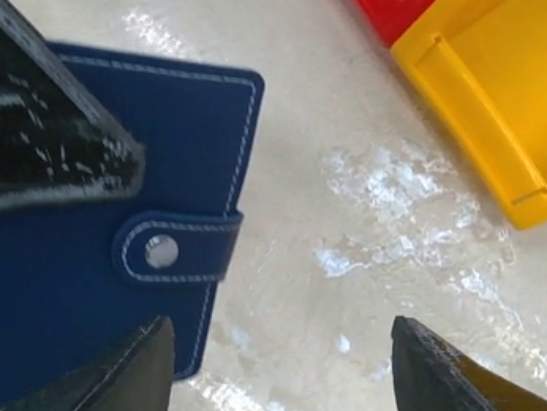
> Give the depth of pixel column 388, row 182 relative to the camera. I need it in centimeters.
35.8 cm
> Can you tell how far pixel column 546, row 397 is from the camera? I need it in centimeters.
34.2 cm
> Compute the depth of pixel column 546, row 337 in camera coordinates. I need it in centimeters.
34.4 cm
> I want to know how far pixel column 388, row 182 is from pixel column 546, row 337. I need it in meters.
0.126 m
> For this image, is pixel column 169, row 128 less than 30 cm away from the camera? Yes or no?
yes
